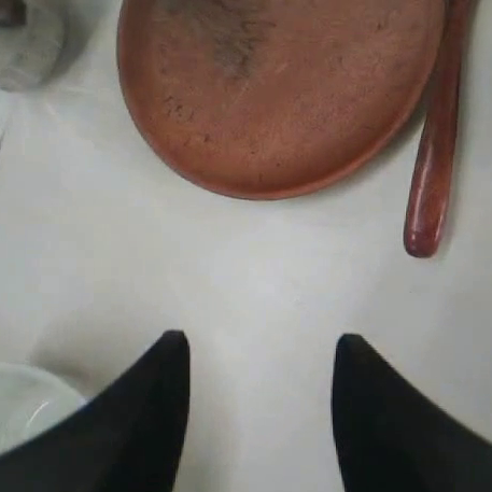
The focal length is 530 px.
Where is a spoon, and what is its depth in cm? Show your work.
Pixel: (437, 141)
Edges: (424, 125), (458, 130)
Size in pixels = √((458 - 424)² + (130 - 125)²) = 34 px
True size ≈ 1.4 cm
Depth = focal length · true size / size in pixels = 530 · 1.4 / 34 = 21.8 cm
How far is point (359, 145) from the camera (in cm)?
22.5
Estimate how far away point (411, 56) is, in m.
0.219
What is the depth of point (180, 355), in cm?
10.4
